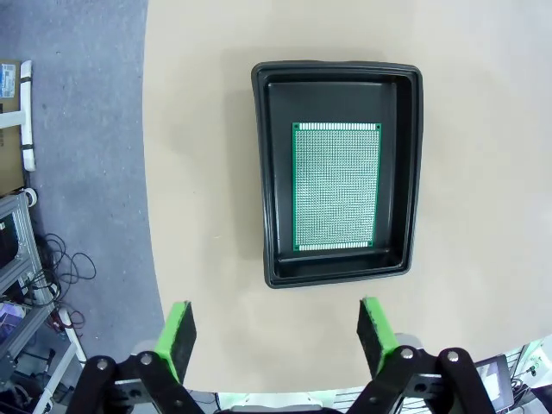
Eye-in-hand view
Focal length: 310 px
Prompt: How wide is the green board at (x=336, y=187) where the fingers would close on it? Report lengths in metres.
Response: About 0.079 m.

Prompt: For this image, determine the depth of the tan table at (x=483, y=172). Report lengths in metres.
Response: About 0.280 m from the camera.

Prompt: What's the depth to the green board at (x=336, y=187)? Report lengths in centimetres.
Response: Approximately 27.5 cm.

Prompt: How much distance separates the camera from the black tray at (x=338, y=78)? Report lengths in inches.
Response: Somewhere near 9.3 in.

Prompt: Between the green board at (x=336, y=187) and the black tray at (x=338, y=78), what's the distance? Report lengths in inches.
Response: About 3.8 in.

